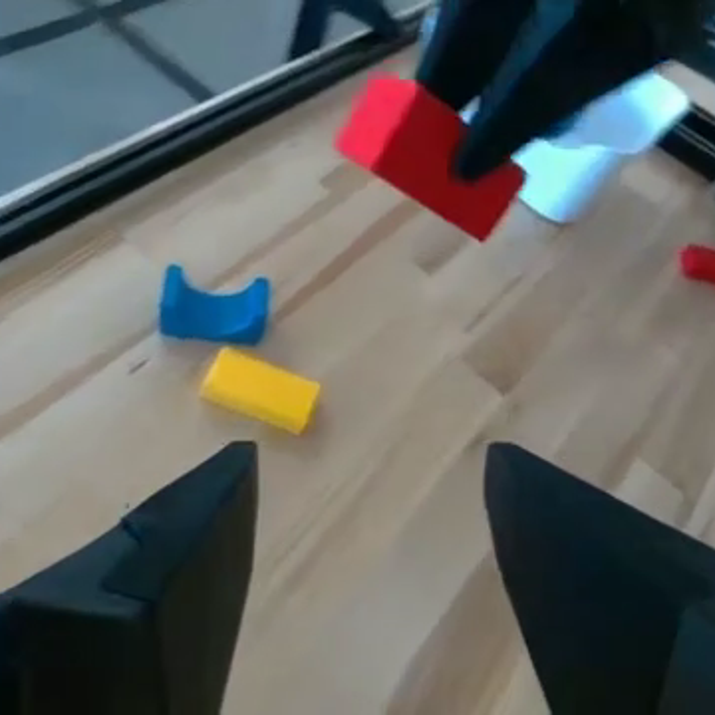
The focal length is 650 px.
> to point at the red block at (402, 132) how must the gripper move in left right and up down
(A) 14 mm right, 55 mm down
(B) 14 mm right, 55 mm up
B
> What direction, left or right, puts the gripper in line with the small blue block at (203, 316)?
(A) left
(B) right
A
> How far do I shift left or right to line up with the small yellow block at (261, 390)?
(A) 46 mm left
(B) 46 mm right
A
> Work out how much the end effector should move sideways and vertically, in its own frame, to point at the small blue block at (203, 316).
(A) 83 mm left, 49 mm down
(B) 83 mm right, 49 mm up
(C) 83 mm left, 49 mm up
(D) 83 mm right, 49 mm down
A
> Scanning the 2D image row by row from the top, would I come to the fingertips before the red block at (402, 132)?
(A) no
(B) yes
A
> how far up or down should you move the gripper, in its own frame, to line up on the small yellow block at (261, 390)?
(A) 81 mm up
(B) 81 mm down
B
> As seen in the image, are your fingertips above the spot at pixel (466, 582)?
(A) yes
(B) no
A
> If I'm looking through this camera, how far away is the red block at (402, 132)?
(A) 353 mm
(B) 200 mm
B
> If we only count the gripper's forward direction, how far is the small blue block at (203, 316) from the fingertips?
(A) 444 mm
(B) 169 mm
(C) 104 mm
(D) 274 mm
D
